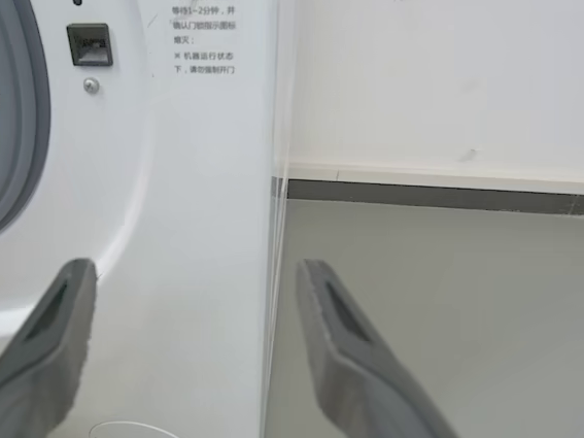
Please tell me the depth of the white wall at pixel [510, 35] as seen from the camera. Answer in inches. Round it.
About 32 inches.
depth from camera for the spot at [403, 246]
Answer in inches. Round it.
About 36 inches.
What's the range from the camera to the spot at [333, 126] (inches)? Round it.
About 36 inches.
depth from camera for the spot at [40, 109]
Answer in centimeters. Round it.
About 28 centimeters.
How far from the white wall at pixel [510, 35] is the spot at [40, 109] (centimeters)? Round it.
About 74 centimeters.
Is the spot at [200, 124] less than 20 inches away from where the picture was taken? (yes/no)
Yes.
